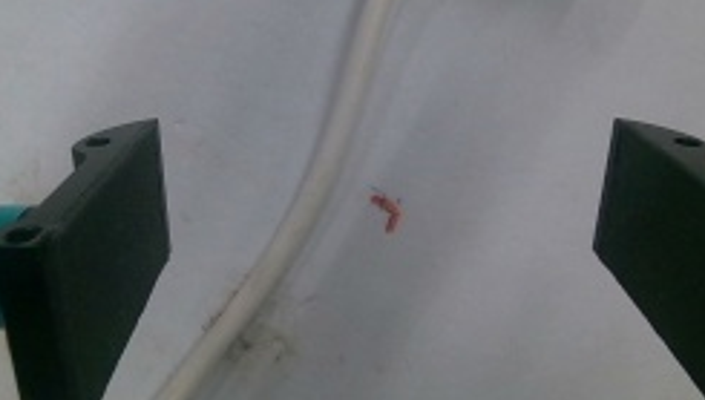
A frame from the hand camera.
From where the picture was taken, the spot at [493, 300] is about 18.1 centimetres away.
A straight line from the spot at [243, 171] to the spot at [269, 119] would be 1.7 centimetres long.
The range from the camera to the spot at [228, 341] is 18.0 centimetres.
